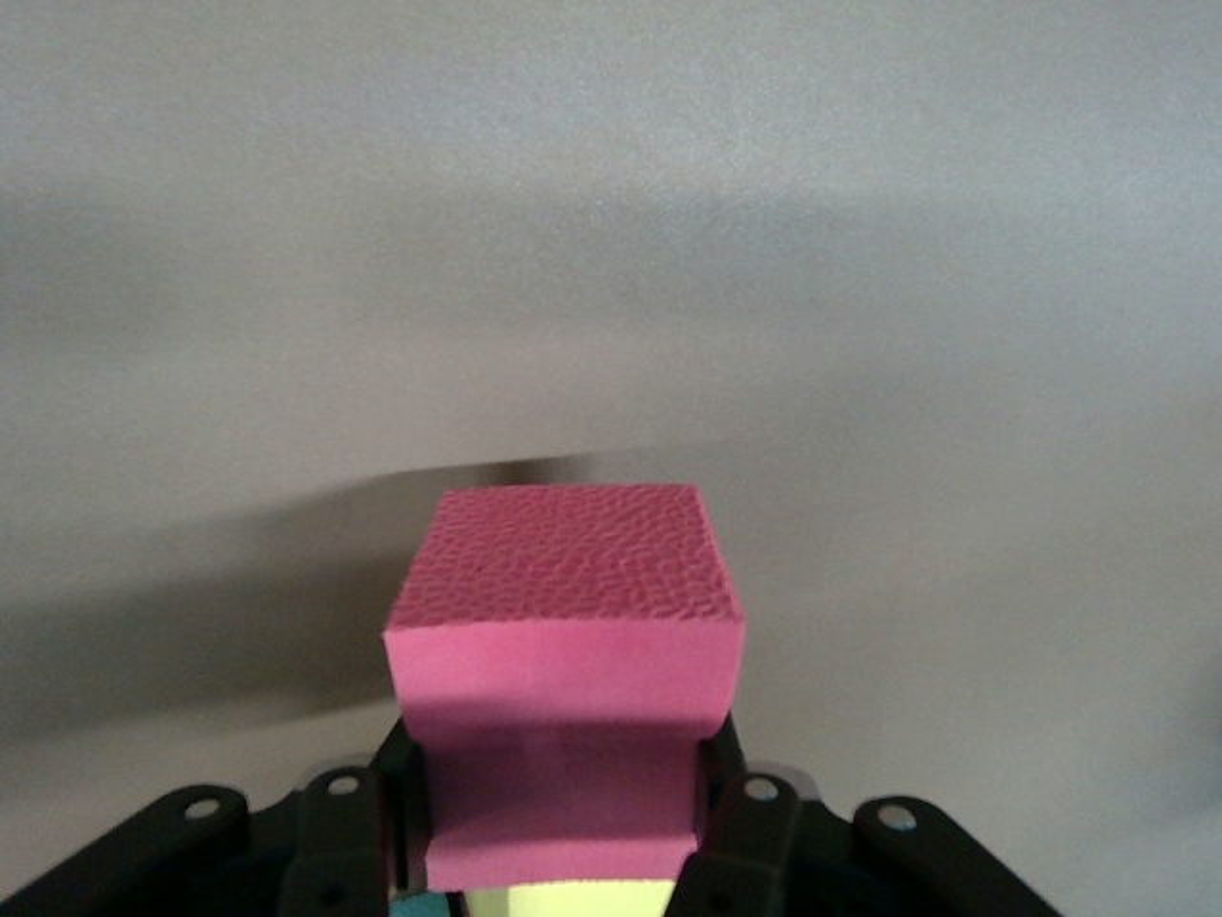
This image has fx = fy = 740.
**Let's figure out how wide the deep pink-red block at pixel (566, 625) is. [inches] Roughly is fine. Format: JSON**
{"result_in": 2}

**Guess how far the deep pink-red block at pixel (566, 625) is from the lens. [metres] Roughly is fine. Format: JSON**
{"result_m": 0.12}

